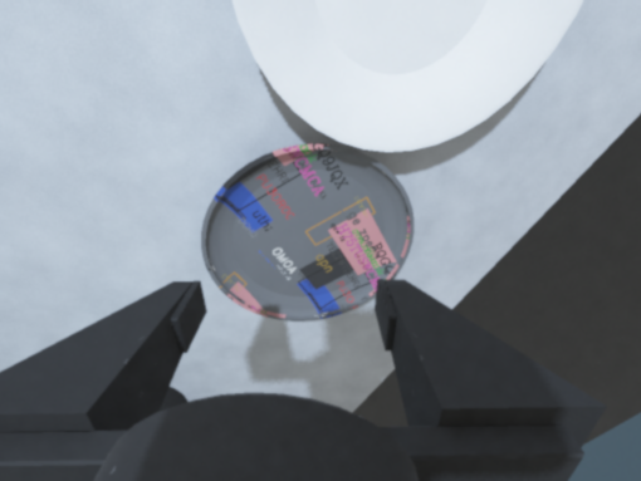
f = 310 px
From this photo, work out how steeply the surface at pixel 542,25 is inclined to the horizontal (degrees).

32

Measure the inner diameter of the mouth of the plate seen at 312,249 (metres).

0.130

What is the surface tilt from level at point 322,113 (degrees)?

32

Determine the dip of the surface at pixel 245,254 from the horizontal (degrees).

0

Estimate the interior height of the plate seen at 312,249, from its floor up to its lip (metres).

0.009

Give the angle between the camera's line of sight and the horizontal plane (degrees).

54

